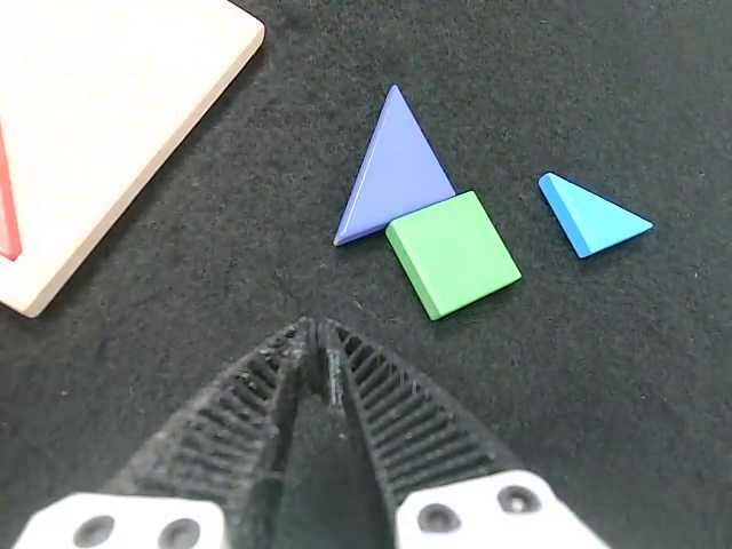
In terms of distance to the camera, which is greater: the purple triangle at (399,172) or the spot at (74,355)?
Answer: The farther one is the purple triangle at (399,172).
